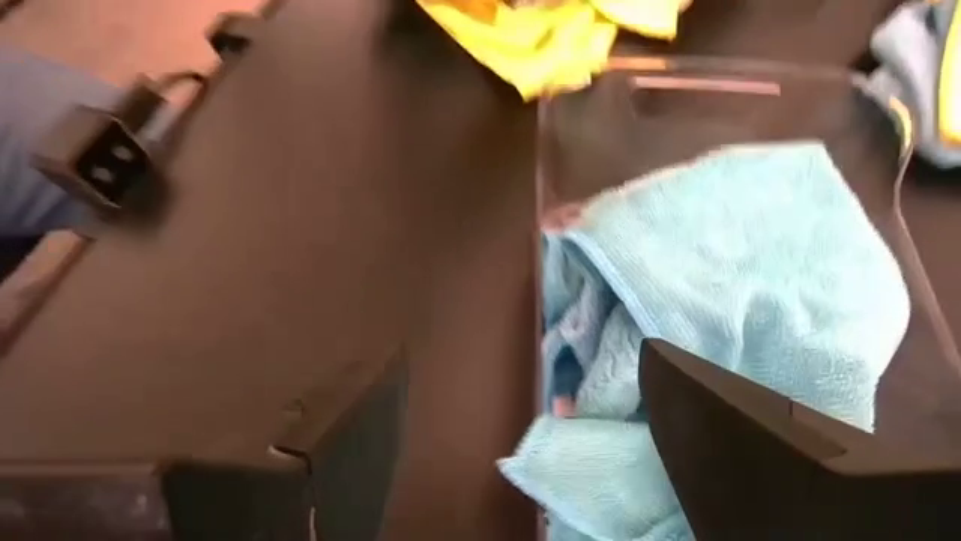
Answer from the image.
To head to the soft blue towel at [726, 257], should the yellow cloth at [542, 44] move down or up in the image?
down
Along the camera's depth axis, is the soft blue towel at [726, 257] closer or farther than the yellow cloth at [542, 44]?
closer
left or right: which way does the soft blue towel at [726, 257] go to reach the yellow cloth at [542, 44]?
left
